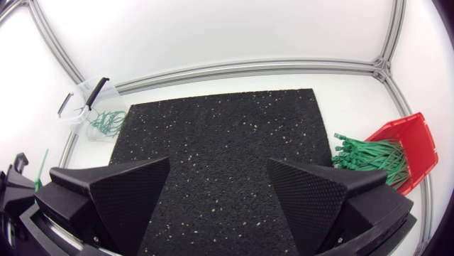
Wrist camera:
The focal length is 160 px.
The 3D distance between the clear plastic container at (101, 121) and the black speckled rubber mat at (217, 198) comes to 44 centimeters.
